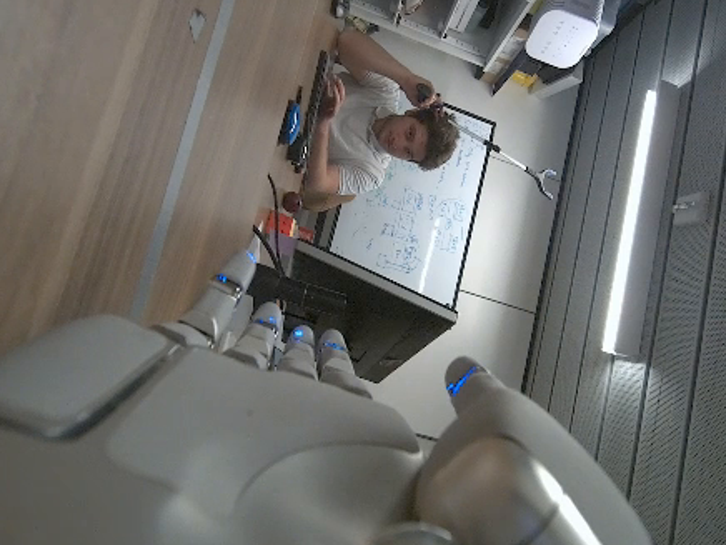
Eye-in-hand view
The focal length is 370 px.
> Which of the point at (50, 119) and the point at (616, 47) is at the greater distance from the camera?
The point at (616, 47).
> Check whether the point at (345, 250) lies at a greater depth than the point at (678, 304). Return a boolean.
True
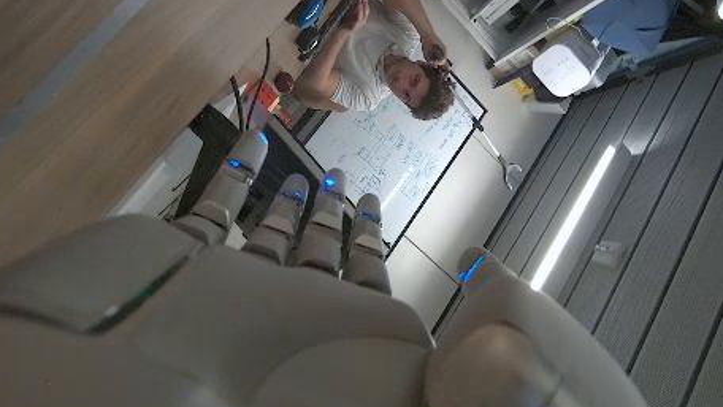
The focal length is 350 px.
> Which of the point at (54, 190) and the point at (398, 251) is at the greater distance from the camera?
The point at (398, 251).
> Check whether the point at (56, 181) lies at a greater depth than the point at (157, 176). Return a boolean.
False
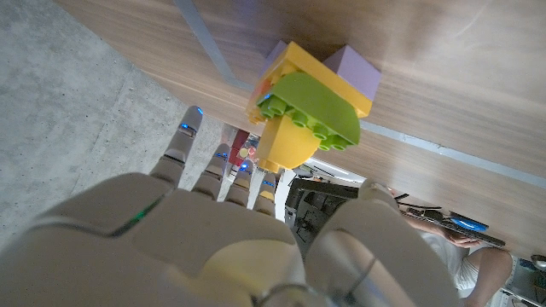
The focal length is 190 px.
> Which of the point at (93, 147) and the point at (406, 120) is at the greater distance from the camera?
The point at (93, 147).
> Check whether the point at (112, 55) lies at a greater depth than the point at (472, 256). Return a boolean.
False
